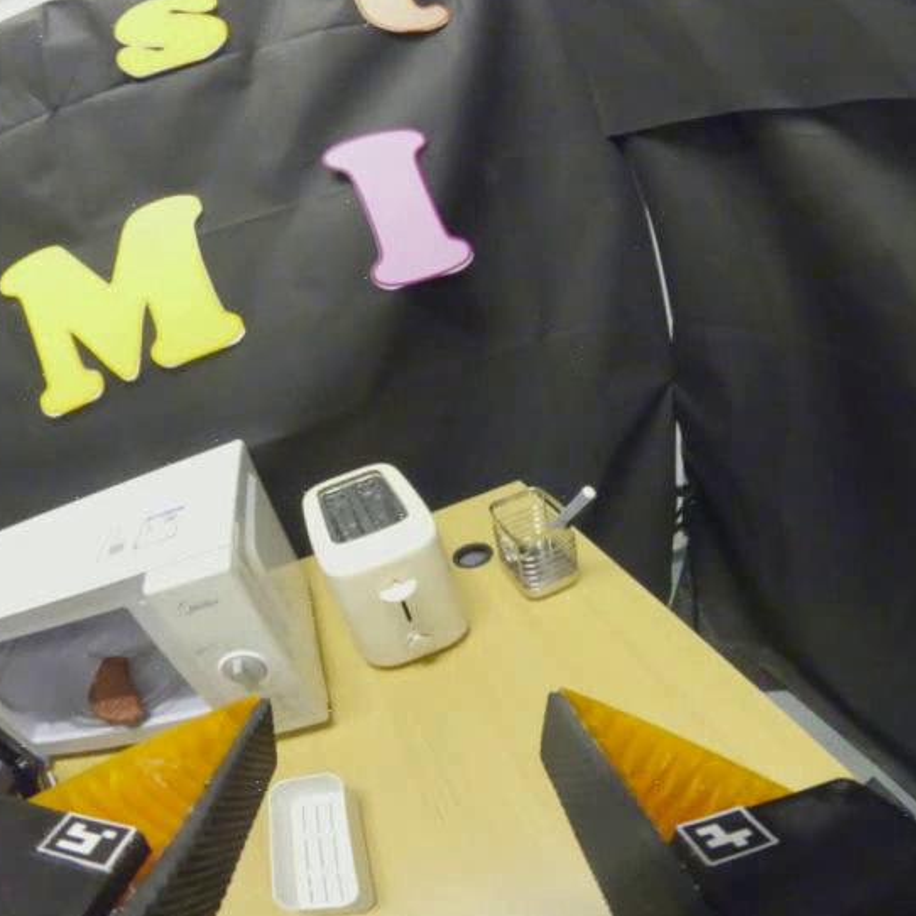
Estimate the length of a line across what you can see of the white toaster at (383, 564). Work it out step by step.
Physical span ≈ 11.4 cm
Endpoints: (329, 585), (438, 543)
Apparent span = √((438 - 329)² + (585 - 543)²) = 117 px
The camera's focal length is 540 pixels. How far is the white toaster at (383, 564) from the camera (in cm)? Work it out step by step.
Distance from the camera = focal length · physical span / apparent span = 540 · 11.4 / 117 = 52.6 cm
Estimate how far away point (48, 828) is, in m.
0.061
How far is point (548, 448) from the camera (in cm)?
97.0
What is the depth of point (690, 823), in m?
0.066
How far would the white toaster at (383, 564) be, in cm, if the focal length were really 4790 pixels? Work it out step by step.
Distance from the camera = focal length · physical span / apparent span = 4790 · 11.4 / 117 = 466.7 cm
